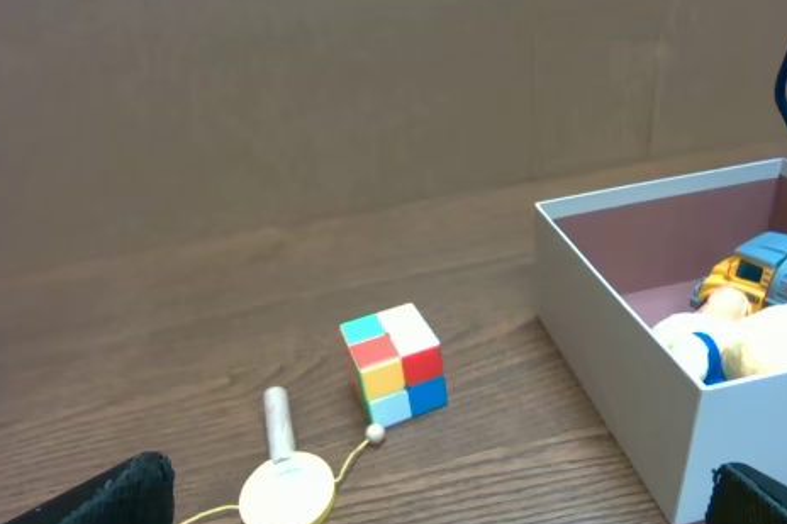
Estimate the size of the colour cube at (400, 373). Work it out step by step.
Actual size: about 6.7 cm
Edge pixels: (381, 313), (414, 416)
Size in pixels = sqrt((414 - 381)^2 + (416 - 313)^2) = 108 px
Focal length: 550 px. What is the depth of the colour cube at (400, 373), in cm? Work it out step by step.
Depth = focal length * actual size / size in pixels = 550 * 6.7 / 108 = 34.1 cm
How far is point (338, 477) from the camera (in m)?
0.308
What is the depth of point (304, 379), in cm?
38.3
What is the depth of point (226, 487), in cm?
30.9
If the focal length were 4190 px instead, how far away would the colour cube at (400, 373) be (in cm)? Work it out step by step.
Depth = focal length * actual size / size in pixels = 4190 * 6.7 / 108 = 259.9 cm
